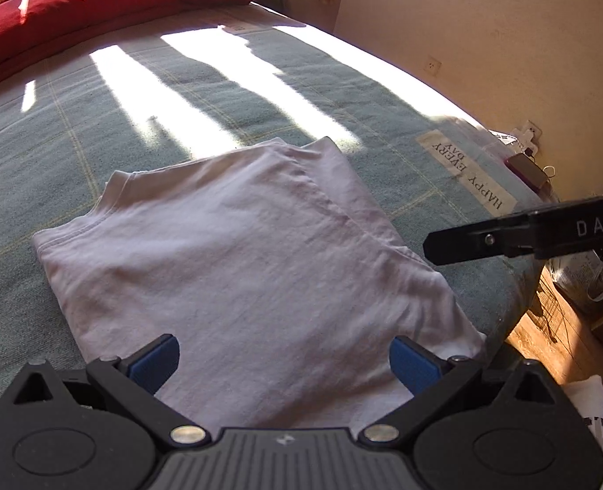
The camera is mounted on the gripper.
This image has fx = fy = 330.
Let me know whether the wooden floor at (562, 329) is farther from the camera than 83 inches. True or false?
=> false
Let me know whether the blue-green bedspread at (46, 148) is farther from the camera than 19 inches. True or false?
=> false
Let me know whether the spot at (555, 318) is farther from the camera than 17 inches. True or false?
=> true
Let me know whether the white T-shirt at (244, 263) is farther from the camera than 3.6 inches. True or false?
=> true
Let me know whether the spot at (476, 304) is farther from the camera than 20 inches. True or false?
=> false
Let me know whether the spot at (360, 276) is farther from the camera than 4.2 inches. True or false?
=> true
